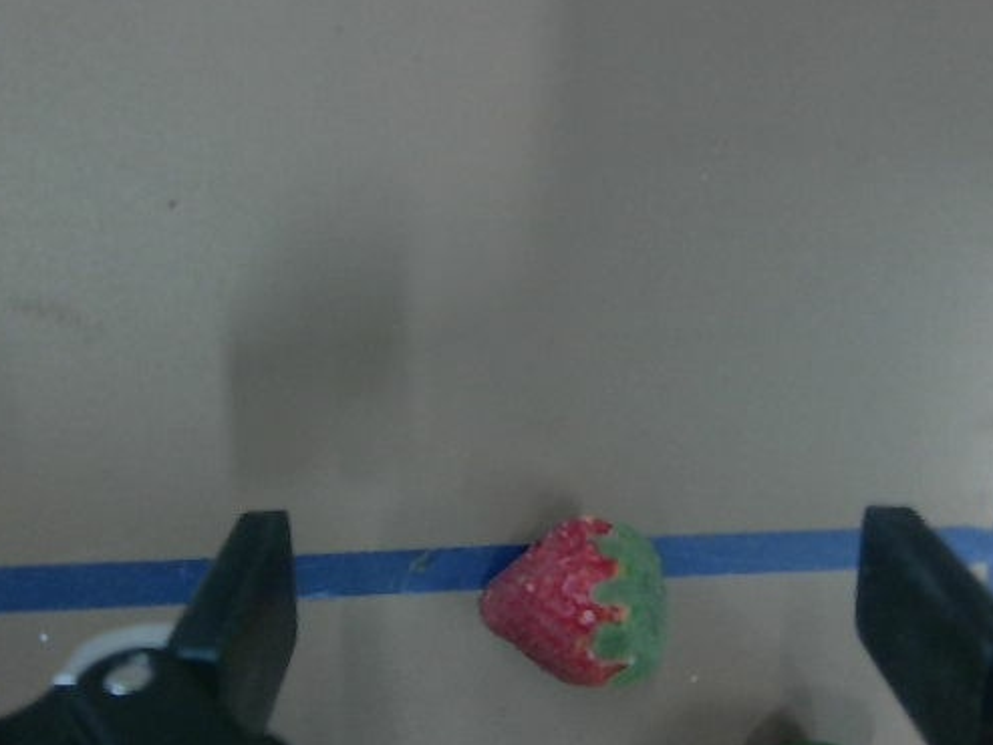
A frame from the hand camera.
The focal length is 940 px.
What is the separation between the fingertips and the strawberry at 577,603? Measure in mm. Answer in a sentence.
The distance separating the strawberry at 577,603 from the fingertips is 19 millimetres.
